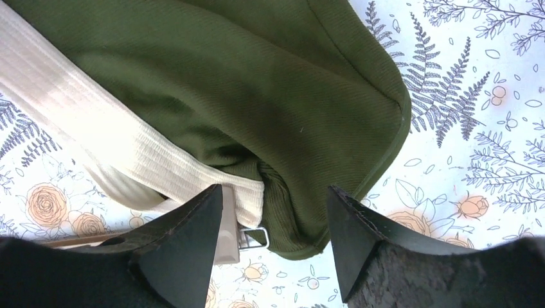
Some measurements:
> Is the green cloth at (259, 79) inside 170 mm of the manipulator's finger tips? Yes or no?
Yes
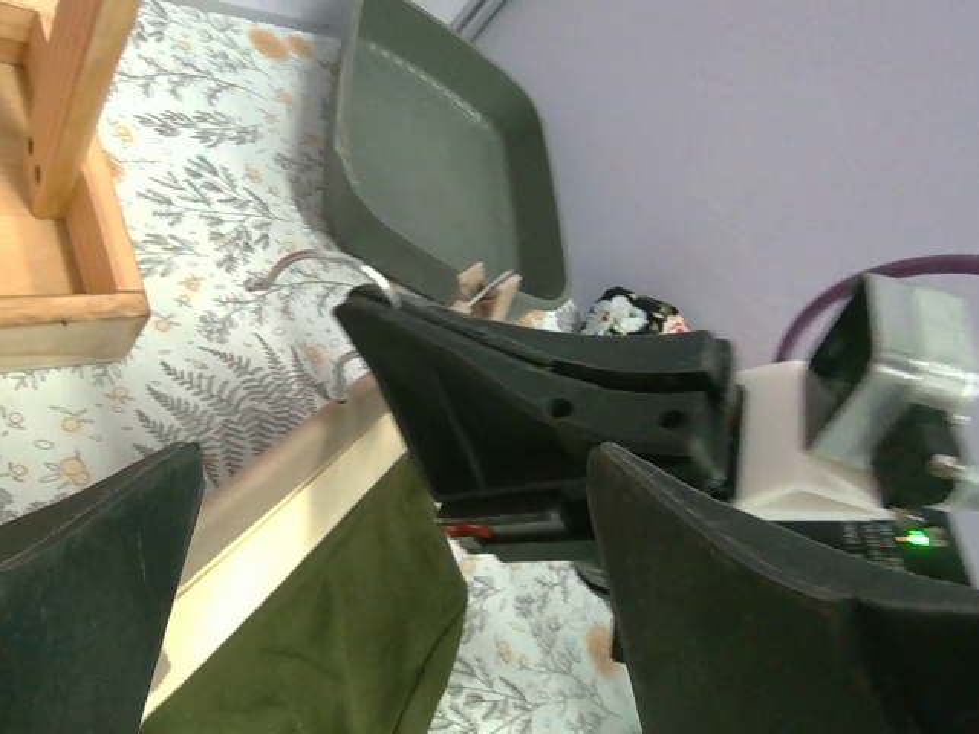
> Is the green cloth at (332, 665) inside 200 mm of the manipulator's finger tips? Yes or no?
No
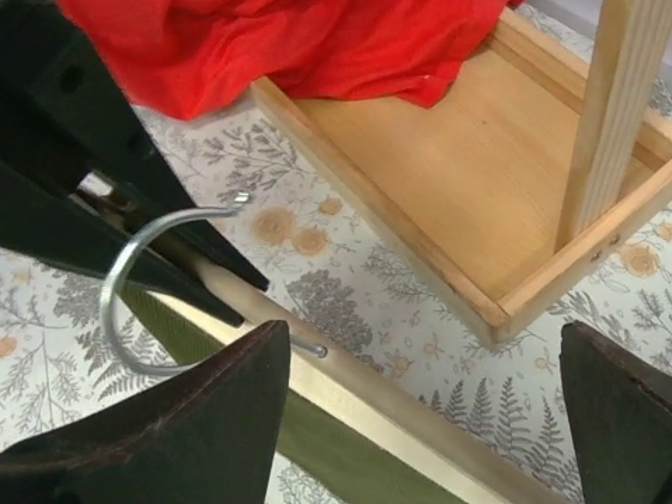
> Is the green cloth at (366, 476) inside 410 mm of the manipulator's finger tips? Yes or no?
Yes
